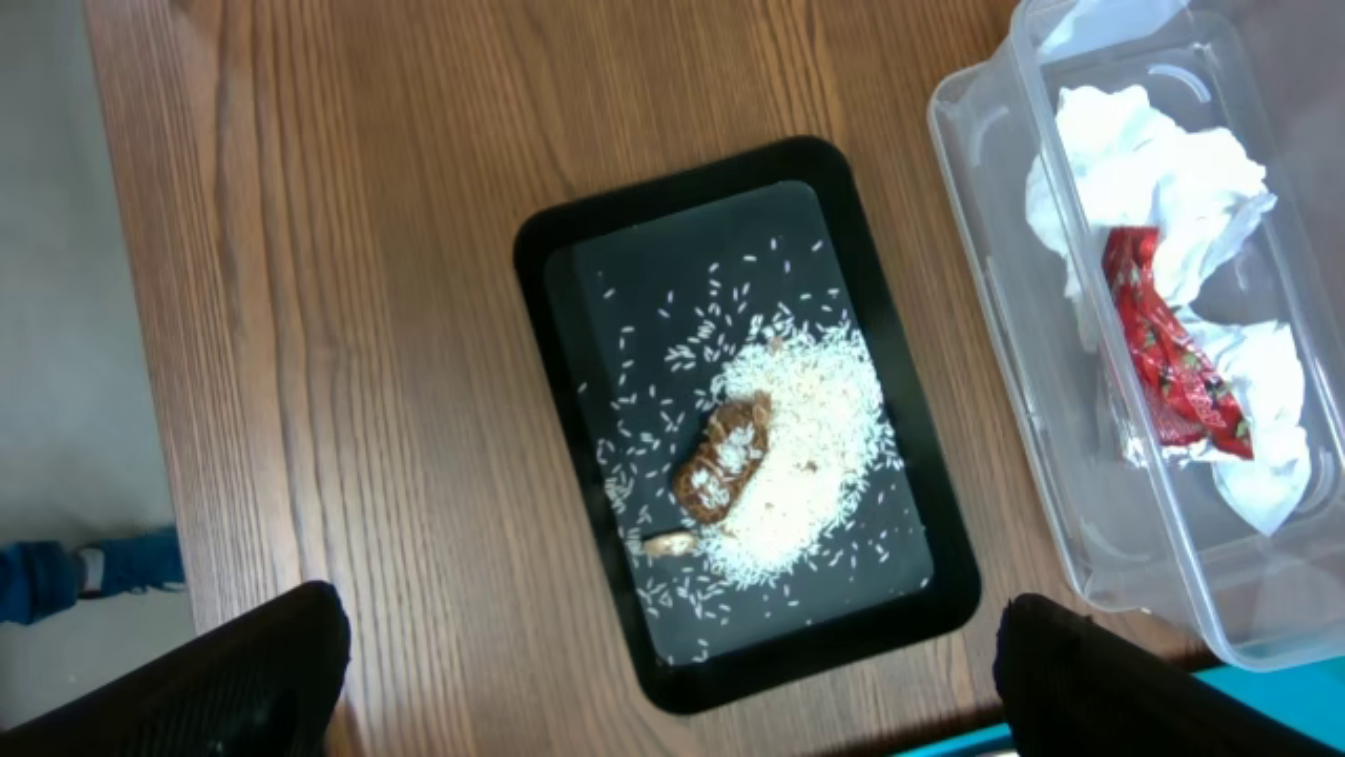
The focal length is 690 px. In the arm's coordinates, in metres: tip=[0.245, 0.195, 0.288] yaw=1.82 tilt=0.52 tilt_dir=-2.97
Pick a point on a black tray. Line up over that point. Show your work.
Black tray: at (627, 244)
Spot straight below the gripper: (650, 474)
Offset right in the image ≈ -0.015 m
Offset up in the image ≈ 0.132 m
Image right, in the arm's axes = (cos(yaw), sin(yaw)) = (cos(1.82), sin(1.82)) = (-0.247, 0.969)
Image up, in the arm's axes = (-sin(yaw), cos(yaw)) = (-0.969, -0.247)
Move = offset right × image right + offset up × image up = -0.015 × (-0.247, 0.969) + 0.132 × (-0.969, -0.247) = (-0.124, -0.047) m
Goal = tip + move = (0.245, 0.195) + (-0.124, -0.047) = (0.121, 0.148) m
Distance to move = √((-0.124)² + (-0.047)²) = 0.133 m
Already lined up (within 0.02 m)? 0.133 ≥ 0.02, so no
